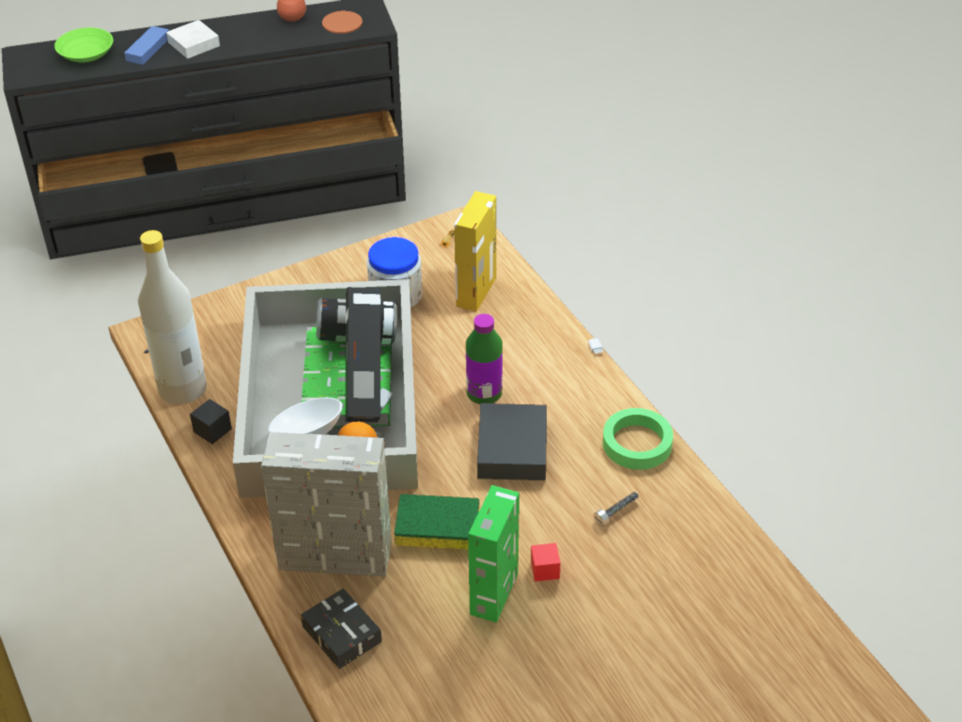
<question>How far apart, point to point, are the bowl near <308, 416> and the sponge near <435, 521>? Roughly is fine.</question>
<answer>approx 1 foot</answer>
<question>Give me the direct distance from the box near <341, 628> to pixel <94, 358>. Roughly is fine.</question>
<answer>Close to 5 feet.</answer>
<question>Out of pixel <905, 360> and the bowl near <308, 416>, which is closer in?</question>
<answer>Closer: the bowl near <308, 416></answer>
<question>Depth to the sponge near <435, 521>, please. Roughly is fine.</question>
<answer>It's about 7 feet away.</answer>
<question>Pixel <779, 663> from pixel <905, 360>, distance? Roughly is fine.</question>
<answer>Close to 5 feet.</answer>
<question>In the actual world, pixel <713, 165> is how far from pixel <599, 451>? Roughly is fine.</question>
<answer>The distance is about 6 feet.</answer>
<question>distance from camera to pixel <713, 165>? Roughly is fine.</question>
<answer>Roughly 12 feet.</answer>
